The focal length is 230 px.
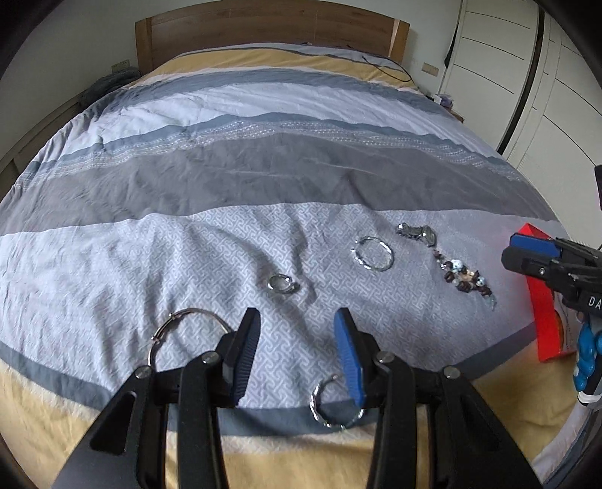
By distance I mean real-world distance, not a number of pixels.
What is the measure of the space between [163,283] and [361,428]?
0.184 meters

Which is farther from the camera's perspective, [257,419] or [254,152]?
[254,152]

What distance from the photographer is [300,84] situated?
23.01 inches

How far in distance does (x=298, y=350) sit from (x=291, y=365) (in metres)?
0.012

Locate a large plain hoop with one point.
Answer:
(187, 331)

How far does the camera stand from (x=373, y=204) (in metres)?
0.249

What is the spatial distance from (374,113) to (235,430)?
0.620m

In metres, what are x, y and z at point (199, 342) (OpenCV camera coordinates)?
(-0.070, 0.063, 0.145)

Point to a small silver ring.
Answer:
[280, 282]

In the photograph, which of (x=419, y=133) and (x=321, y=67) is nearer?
(x=419, y=133)

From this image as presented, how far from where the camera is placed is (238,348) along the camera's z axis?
0.079 metres

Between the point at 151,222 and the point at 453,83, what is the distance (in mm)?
2189

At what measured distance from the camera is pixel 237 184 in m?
0.245

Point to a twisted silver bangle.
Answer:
(372, 253)

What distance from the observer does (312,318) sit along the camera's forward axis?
0.164 metres

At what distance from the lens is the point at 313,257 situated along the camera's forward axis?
0.648ft

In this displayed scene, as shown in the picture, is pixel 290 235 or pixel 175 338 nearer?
pixel 175 338

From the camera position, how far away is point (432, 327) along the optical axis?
16.8cm

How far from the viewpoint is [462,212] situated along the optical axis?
262mm

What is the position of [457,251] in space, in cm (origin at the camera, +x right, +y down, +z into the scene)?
(18.6, -0.2, 22.3)

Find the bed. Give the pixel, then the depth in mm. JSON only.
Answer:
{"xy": [263, 158], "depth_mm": 278}
